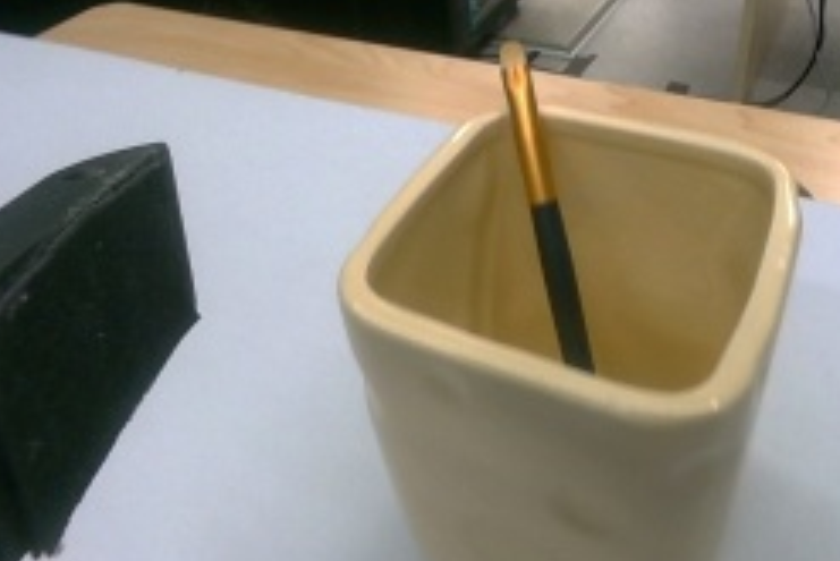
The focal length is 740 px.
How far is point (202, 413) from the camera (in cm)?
26.0
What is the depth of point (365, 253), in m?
0.154
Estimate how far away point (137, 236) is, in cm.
7.9
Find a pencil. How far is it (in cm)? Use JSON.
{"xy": [556, 260], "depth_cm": 18.0}
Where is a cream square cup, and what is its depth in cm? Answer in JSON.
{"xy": [559, 467], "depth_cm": 13.7}
